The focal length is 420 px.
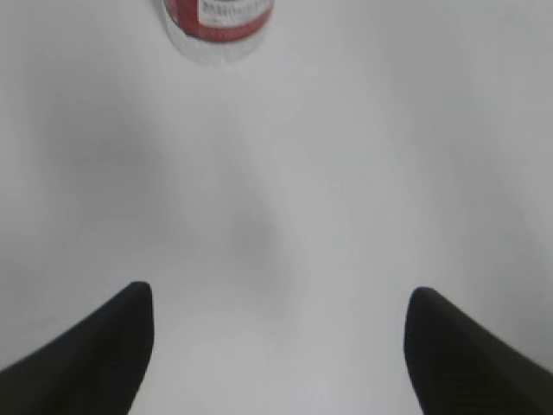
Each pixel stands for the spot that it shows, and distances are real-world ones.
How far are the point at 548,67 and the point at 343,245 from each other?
0.202m

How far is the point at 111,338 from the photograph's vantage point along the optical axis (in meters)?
0.092

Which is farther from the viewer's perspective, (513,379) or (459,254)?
(459,254)

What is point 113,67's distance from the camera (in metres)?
0.259

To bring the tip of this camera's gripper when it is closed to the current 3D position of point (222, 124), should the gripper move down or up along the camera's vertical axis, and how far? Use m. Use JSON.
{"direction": "up", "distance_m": 0.075}

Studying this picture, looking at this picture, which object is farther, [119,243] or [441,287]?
[441,287]

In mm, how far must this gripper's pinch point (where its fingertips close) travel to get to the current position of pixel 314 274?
136

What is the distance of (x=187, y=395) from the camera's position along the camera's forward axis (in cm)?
23.2

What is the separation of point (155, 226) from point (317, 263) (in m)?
0.097

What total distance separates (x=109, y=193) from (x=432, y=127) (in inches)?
8.19

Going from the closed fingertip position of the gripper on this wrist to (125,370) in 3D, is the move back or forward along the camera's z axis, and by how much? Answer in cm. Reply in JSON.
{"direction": "back", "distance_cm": 2.0}

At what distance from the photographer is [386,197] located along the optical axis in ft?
0.885

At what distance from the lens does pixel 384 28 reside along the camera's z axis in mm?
293

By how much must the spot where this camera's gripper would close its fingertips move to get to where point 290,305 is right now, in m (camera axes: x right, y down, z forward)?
(0.006, 0.034, 0.128)

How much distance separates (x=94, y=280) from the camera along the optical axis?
9.25 inches

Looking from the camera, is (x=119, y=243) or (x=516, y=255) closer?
(x=119, y=243)

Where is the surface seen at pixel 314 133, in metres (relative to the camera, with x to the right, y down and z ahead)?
(0.025, -0.038, 0.271)

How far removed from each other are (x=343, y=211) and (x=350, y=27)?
127 mm

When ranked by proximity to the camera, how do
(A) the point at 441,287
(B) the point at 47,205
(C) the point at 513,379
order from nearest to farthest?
(C) the point at 513,379
(B) the point at 47,205
(A) the point at 441,287

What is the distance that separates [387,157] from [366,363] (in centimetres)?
12.6

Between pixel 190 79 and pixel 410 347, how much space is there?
8.17 inches

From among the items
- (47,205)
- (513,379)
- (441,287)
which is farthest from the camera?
(441,287)

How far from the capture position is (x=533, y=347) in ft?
0.878

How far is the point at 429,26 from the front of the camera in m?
0.299

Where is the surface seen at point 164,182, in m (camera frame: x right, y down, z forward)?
(-0.066, -0.006, 0.250)

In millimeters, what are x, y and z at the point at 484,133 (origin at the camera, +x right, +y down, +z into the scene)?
(140, -40, 289)

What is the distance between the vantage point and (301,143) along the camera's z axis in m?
0.268
